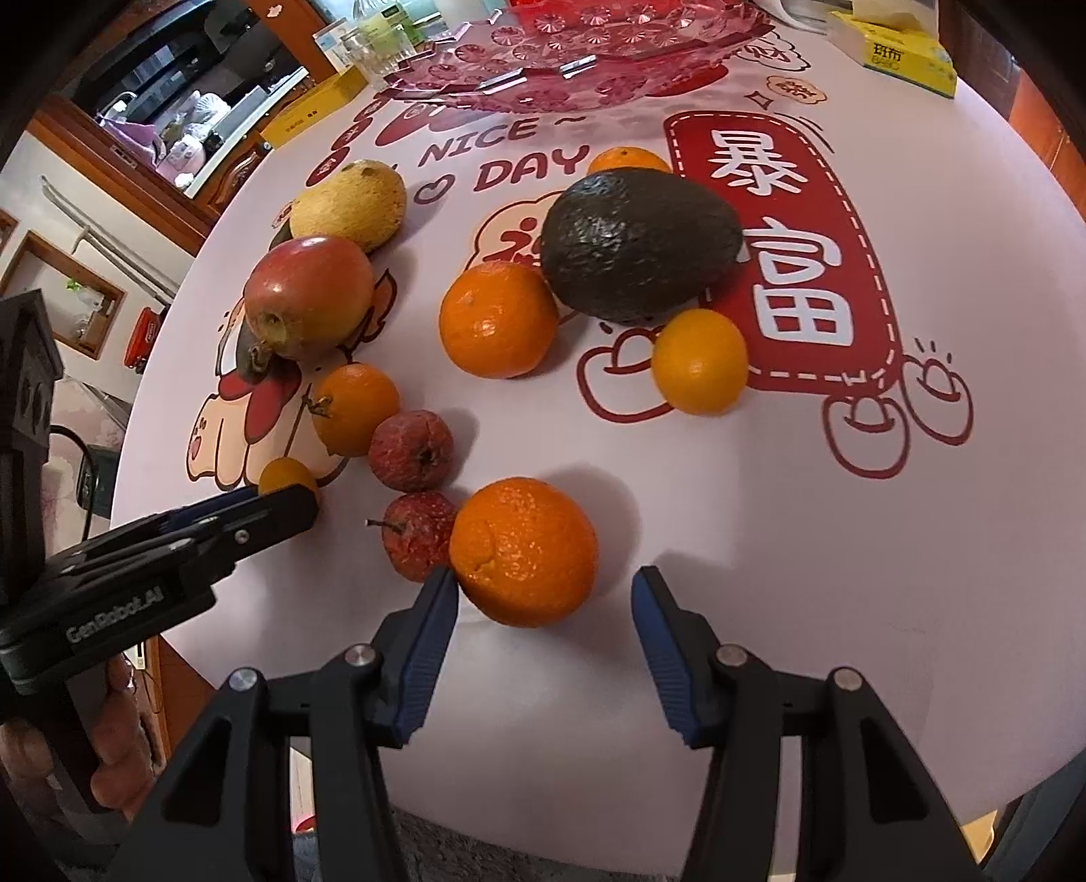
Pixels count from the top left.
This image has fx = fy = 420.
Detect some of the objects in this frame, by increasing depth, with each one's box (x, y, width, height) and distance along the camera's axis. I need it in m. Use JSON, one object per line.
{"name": "orange fruit", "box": [449, 477, 150, 150], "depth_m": 0.103}
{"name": "dark green avocado", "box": [540, 168, 203, 156], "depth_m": 0.112}
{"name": "orange fruit", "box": [651, 308, 98, 107], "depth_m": 0.115}
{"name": "small red fruit", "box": [366, 491, 90, 92], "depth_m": 0.129}
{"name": "orange fruit", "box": [438, 261, 121, 118], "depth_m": 0.132}
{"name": "orange fruit", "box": [588, 146, 85, 28], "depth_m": 0.138}
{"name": "small red fruit", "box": [368, 410, 85, 83], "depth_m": 0.141}
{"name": "orange fruit", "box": [309, 363, 91, 94], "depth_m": 0.146}
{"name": "red apple", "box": [243, 236, 131, 125], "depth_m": 0.154}
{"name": "yellow pear", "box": [289, 159, 118, 94], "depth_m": 0.172}
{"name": "dark green avocado", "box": [236, 318, 42, 67], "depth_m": 0.176}

